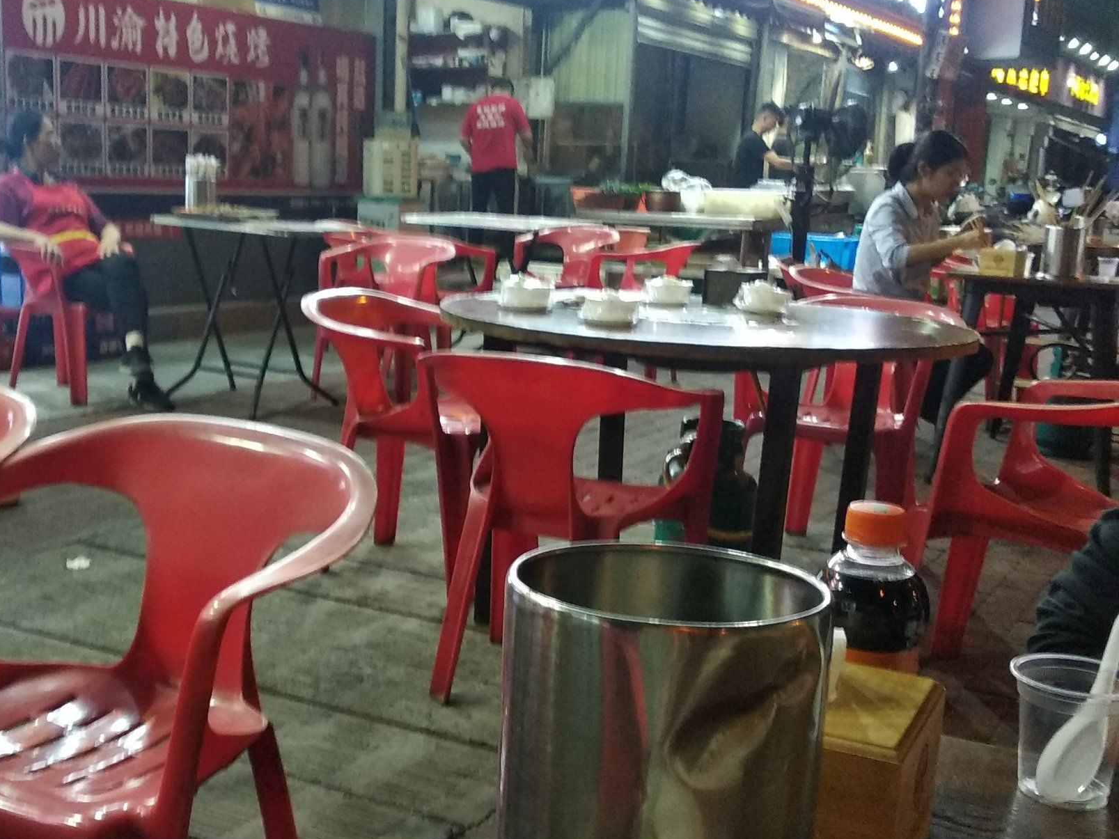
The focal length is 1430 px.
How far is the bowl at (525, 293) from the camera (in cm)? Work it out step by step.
Endpoints: (498, 287), (553, 299)
Actual span ≈ 13.5 cm
Apparent span = √((553 - 498)² + (299 - 287)²) = 56 px
Distance = focal length × actual span / apparent span = 1430 × 13.5 / 56 = 344.7 cm
